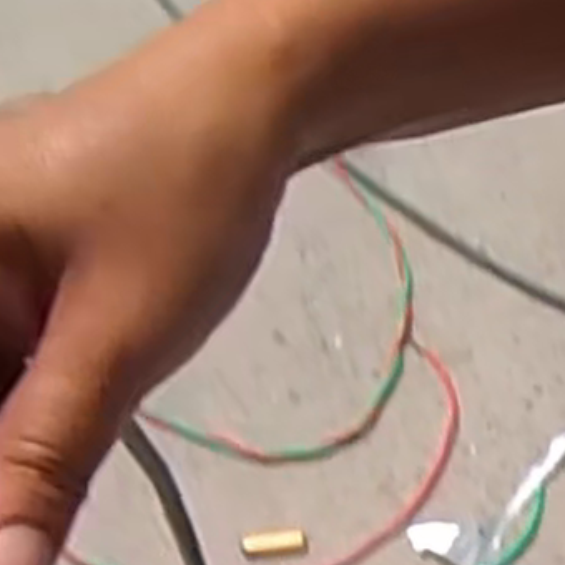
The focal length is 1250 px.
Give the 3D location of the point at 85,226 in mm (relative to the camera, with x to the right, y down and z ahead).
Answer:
(-37, -10, 240)

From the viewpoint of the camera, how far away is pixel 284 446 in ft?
2.26

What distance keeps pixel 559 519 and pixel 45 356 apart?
0.46 m

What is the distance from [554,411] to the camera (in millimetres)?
680

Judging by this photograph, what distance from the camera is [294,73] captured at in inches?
10.35

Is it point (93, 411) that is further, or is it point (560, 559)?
point (560, 559)

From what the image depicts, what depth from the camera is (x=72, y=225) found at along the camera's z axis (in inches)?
9.46

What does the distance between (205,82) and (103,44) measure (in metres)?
0.61

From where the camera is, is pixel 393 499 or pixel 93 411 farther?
pixel 393 499

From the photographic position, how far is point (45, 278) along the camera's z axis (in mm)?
248

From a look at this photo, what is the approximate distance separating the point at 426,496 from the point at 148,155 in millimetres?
453

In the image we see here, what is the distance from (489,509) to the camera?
2.140 feet

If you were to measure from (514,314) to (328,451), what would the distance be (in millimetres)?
132

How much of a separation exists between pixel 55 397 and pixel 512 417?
18.71 inches

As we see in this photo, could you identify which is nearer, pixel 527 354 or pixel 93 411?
pixel 93 411

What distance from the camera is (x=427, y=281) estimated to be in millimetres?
721

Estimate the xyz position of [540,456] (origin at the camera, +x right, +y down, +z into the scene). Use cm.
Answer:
(13.9, 9.4, 66.6)

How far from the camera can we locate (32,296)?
0.815 ft

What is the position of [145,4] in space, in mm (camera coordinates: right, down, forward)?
(-92, -188, 858)

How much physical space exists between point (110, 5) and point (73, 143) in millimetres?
631

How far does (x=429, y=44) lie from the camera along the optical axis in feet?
0.95
